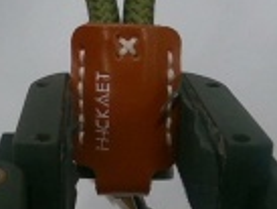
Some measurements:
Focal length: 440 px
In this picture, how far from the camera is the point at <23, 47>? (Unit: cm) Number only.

23.1

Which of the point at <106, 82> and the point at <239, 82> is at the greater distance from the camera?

point at <239, 82>

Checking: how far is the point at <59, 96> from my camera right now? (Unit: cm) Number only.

9.8

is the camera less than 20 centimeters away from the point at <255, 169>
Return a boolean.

true

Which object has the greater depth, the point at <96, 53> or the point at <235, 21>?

point at <235, 21>

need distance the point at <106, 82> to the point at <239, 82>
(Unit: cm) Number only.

15.6

